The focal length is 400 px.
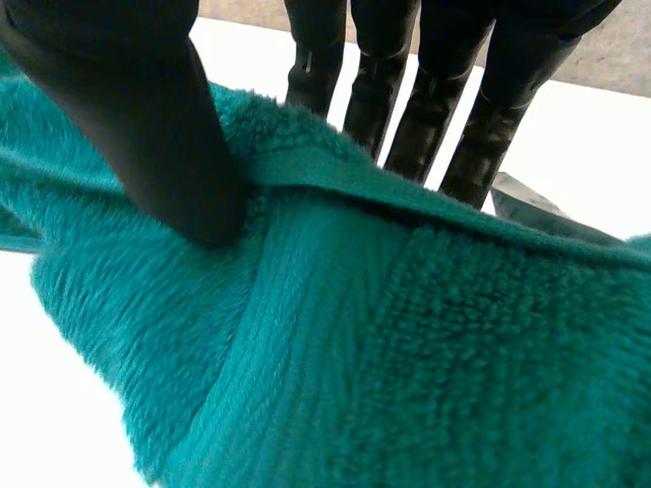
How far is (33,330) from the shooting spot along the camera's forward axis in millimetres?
322

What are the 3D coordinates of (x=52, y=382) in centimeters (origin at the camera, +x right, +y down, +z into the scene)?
(-20.0, 10.6, 29.5)

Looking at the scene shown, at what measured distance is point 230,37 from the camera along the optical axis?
0.69 metres

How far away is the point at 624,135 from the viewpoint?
0.39 metres

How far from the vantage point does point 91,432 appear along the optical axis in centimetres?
27.2

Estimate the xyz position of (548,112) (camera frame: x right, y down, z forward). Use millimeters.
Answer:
(248, -140, 434)

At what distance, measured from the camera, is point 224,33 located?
71.1cm

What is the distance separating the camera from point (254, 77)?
0.55 m

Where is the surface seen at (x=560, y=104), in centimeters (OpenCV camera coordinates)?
(27.1, -15.5, 45.0)

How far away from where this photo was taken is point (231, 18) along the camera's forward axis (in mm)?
794

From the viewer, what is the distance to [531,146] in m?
0.38

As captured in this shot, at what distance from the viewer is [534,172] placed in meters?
0.35
